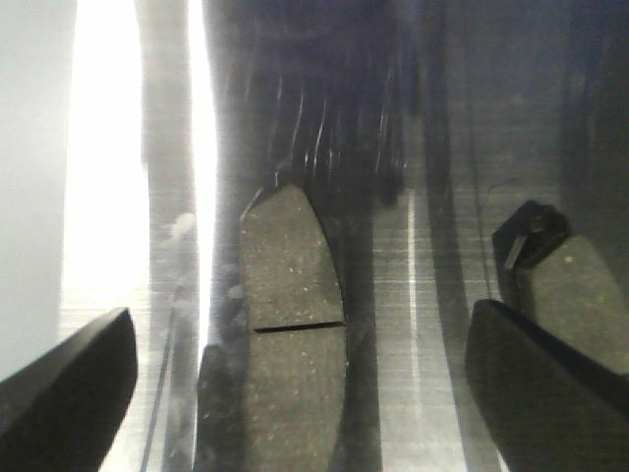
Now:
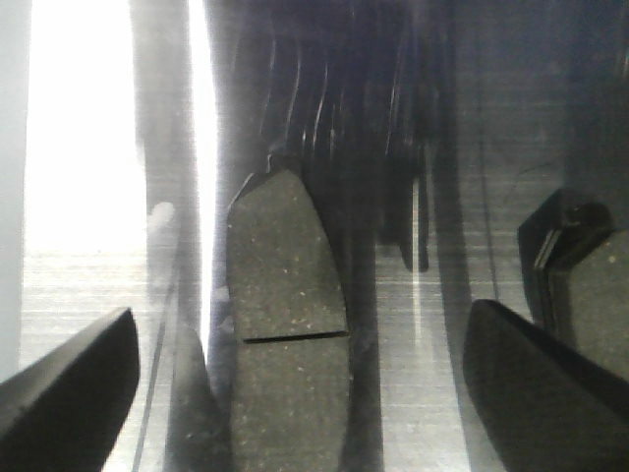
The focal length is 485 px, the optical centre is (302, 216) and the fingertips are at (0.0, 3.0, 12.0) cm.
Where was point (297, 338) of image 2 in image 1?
[301, 328]
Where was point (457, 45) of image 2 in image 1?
[436, 80]
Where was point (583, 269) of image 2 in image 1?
[544, 268]
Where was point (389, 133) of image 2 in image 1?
[379, 153]
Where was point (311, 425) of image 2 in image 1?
[313, 402]
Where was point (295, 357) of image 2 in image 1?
[299, 344]
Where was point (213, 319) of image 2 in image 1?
[228, 312]
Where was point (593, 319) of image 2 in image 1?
[553, 310]
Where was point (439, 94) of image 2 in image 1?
[421, 122]
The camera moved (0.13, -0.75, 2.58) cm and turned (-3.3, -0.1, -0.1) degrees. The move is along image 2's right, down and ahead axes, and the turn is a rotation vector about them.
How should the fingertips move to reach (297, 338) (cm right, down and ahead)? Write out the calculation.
Match in image 1: (301, 328)
Lens distortion: small
Corrected for the turn = (301, 328) rotated by (3.3, 0.1, 0.1) degrees = (302, 299)
Shift in y = 299 − 338 = -39 px
Pixels from centre = 299 − 216 = 83 px
Depth = (focal length × move down − pixels from centre × move ahead) ÷ shift = (485 × (-0.75) − 83 × 2.58) ÷ (-39) = (-363.75 − 214.14) ÷ (-39) = -577.89 ÷ (-39) = 14.8 cm
Right of the camera = (x − centre x) × depth ÷ focal length = (297 − 302) × 14.8 ÷ 485 = -0.2 cm
Down from the camera = (y − centre y) × depth ÷ focal length = (338 − 216) × 14.8 ÷ 485 = 3.7 cm
Offset = (right, down, depth) − fingertips = (-0.2, 3.7, 14.8) − (0.0, 3.0, 12.0) = (-0.2, 0.7, 2.8) cm
Would closing now pinch that exact spot? no
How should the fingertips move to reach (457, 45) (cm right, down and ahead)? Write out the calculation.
Match in image 1: (436, 80)
Lens distortion: small
Corrected for the turn = (436, 80) rotated by (3.3, 0.1, 0.1) degrees = (440, 50)
Shift in x = 440 − 457 = -17 px
Pixels from centre = 440 − 302 = 138 px
Depth = (focal length × move right − pixels from centre × move ahead) ÷ shift = (485 × 0.13 − 138 × 2.58) ÷ (-17) = (63.05 − 356.04) ÷ (-17) = -292.99 ÷ (-17) = 17.2 cm
Right of the camera = (x − centre x) × depth ÷ focal length = (457 − 302) × 17.2 ÷ 485 = 5.5 cm
Down from the camera = (y − centre y) × depth ÷ focal length = (45 − 216) × 17.2 ÷ 485 = -6.1 cm
Offset = (right, down, depth) − fingertips = (5.5, -6.1, 17.2) − (0.0, 3.0, 12.0) = (5.5, -9.1, 5.2) cm
Would closing now pinch that exact spot? no
